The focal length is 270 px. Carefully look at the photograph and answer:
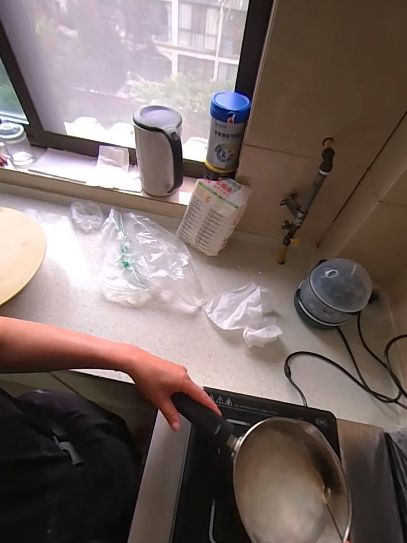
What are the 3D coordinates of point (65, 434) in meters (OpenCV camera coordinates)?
(-0.203, 0.240, 0.402)

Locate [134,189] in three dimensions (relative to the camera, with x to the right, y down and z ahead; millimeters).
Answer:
(-235, -278, 927)

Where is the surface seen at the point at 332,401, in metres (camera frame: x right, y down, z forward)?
(0.322, 0.326, 0.680)

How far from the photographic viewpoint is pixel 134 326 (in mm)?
747

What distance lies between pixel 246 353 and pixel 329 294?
10.48 inches

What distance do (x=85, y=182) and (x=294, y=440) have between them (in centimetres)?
91.9

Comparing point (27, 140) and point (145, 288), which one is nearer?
point (145, 288)

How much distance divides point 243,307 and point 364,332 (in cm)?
40.3

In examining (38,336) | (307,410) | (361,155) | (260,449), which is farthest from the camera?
(361,155)

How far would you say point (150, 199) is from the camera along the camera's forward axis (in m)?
0.917

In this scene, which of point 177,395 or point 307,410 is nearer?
point 177,395

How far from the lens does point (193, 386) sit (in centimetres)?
42.4

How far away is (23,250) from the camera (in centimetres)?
71.9

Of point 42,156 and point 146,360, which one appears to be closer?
point 146,360

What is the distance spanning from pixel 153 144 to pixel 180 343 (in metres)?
0.560

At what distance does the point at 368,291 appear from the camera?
0.674 metres

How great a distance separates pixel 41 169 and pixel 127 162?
290 millimetres

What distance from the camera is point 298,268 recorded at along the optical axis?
2.935 ft

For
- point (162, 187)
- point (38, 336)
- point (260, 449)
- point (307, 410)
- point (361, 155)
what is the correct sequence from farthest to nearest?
point (162, 187) → point (361, 155) → point (307, 410) → point (260, 449) → point (38, 336)

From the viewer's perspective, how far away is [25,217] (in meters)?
0.763

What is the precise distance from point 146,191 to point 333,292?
64.8cm

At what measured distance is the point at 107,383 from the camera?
946 mm

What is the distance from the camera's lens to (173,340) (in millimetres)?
733
